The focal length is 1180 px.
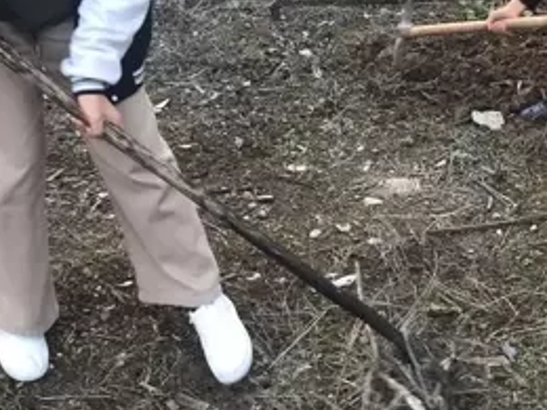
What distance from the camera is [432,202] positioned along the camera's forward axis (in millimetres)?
3514

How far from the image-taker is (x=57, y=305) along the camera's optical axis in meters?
2.96

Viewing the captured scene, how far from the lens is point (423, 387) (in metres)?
2.53

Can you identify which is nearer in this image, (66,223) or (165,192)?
(165,192)

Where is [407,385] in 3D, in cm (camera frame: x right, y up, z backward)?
(29, -39, -255)

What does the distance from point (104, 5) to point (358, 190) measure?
144cm

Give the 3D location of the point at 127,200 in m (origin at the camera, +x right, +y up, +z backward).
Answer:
(-0.31, 0.01, -2.58)

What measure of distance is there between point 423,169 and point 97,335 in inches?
50.0

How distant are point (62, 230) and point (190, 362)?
805 mm

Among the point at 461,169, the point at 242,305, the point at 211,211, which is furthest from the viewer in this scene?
the point at 461,169

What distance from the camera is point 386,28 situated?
4842 millimetres

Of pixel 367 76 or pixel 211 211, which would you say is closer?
pixel 211 211

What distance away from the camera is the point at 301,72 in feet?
14.8

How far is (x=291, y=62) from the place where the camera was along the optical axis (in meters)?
4.59

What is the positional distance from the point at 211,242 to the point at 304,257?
270 mm

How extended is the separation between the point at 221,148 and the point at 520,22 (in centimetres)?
107

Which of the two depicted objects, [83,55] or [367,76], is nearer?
[83,55]

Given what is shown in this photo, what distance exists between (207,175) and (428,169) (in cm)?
70

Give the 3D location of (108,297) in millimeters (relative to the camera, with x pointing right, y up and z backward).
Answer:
(-416, -234, -3089)

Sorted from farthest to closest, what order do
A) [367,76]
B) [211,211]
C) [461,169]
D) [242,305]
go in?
[367,76] > [461,169] > [242,305] > [211,211]

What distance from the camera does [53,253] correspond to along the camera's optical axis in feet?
10.8

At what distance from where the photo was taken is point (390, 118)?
13.4ft

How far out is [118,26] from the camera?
2374 mm
